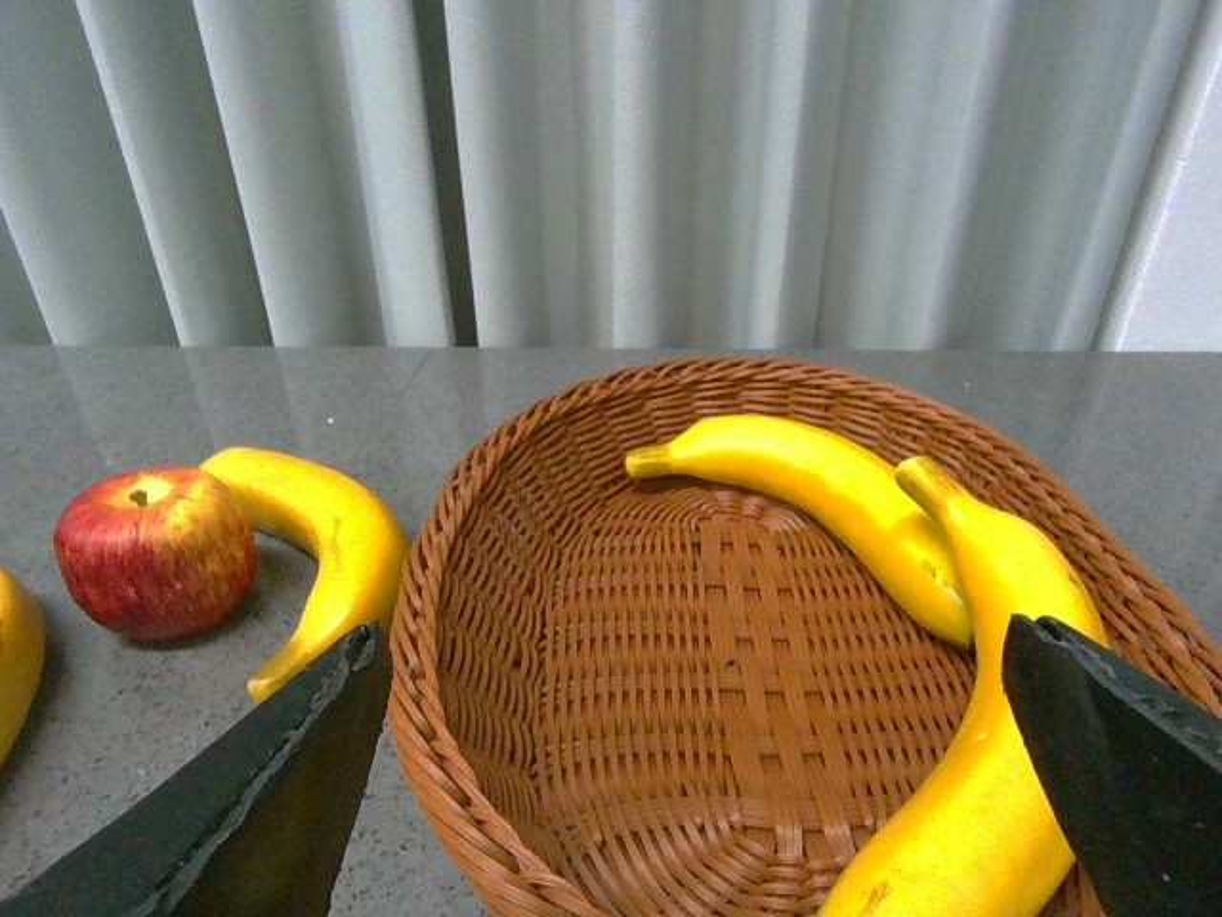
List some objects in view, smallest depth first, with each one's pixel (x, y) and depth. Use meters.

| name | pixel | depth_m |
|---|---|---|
| yellow banana | [980, 835] | 0.183 |
| brown wicker basket | [613, 692] | 0.287 |
| yellow banana | [21, 619] | 0.296 |
| red apple | [167, 553] | 0.300 |
| yellow banana | [359, 547] | 0.320 |
| yellow banana | [837, 480] | 0.354 |
| gray curtain | [917, 174] | 0.578 |

